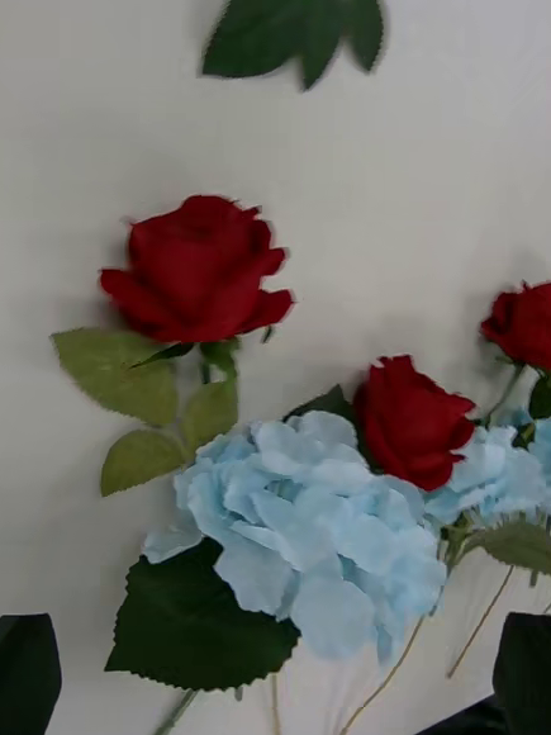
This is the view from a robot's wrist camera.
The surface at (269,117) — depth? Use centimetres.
28.3
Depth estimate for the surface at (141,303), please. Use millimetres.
227
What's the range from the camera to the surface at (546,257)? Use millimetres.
461
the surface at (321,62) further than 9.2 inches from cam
Yes.
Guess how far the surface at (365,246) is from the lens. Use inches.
13.3
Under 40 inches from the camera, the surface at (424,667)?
Yes.
